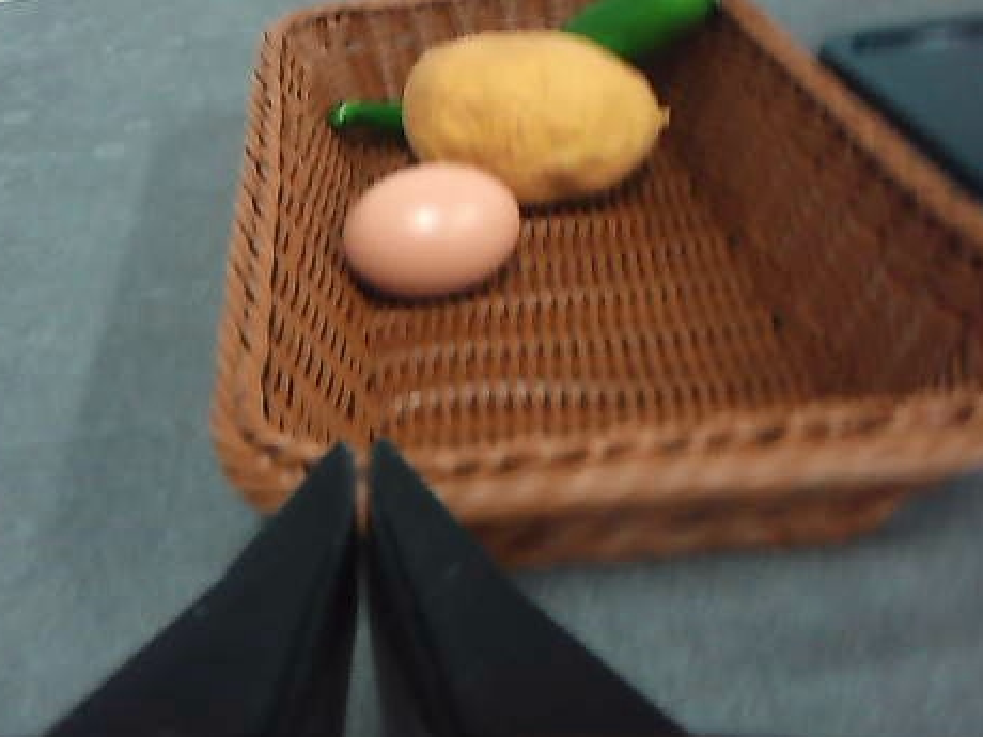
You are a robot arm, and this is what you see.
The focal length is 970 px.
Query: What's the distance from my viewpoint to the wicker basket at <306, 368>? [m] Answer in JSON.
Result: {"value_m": 0.27}
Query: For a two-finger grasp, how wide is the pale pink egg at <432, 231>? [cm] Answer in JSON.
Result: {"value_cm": 6}
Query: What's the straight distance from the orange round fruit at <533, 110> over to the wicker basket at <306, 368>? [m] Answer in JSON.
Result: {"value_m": 0.13}
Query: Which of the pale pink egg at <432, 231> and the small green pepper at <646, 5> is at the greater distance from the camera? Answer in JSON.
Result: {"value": "small green pepper"}
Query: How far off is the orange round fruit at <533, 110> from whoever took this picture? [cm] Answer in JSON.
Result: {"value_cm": 33}
